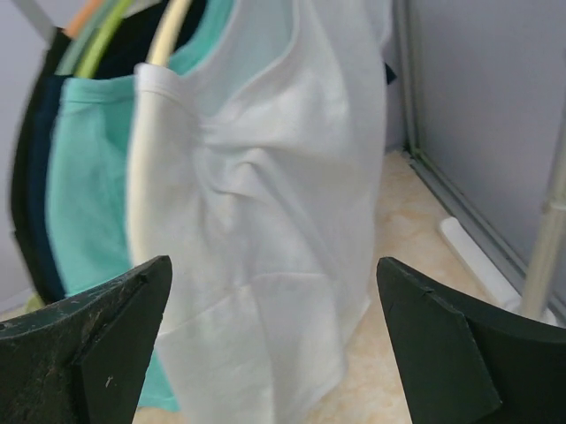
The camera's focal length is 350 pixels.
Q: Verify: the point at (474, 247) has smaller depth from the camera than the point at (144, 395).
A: nope
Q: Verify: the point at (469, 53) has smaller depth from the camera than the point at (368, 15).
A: nope
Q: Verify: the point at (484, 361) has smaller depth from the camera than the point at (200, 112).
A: yep
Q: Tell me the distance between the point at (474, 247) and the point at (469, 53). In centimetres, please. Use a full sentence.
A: The point at (474, 247) and the point at (469, 53) are 26.6 centimetres apart.
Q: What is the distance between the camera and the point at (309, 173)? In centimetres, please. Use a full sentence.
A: The distance between the lens and the point at (309, 173) is 29.7 centimetres.
